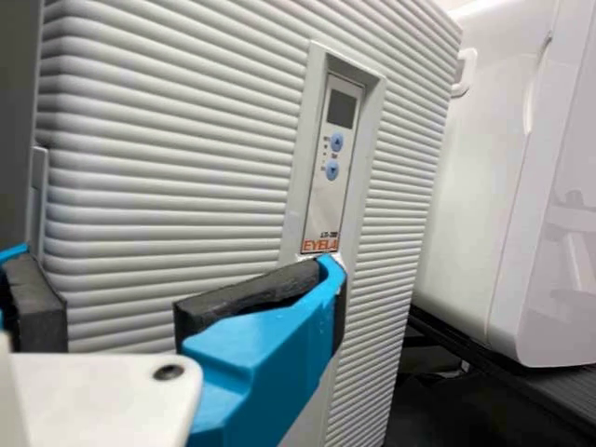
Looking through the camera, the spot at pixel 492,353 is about 45 cm away.
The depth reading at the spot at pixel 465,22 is 50 cm.
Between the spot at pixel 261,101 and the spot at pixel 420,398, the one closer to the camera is the spot at pixel 261,101.
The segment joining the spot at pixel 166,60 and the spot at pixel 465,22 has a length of 43 cm.
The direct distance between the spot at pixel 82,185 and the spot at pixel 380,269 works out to 26 cm.
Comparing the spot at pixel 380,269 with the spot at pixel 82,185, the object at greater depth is the spot at pixel 380,269.
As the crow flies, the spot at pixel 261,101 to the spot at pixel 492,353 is 38 cm.
